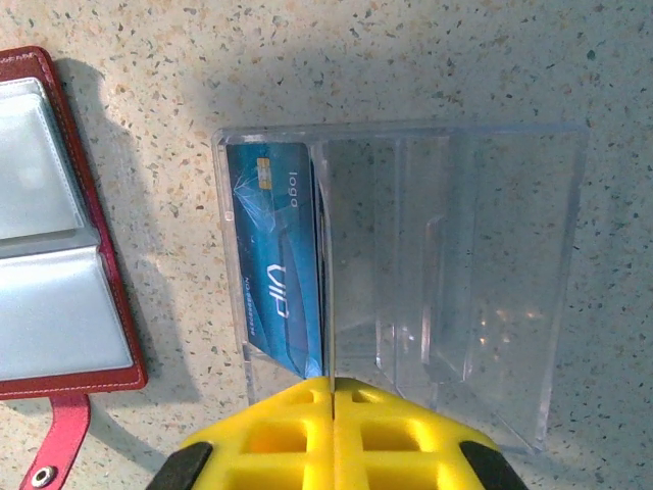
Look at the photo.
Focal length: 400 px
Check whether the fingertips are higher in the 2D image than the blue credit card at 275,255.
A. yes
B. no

B

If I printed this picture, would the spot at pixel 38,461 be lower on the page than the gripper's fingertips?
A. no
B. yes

B

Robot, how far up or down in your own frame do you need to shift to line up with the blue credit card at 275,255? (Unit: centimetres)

up: 0.5 cm

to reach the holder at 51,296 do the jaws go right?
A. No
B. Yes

A

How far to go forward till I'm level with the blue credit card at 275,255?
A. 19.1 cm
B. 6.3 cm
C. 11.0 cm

B

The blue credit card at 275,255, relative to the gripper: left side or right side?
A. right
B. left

B

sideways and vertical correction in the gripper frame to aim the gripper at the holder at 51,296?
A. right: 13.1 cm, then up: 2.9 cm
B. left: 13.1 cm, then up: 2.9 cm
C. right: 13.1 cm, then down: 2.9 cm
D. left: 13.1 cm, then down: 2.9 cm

D

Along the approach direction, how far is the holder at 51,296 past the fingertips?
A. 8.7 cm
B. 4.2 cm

A

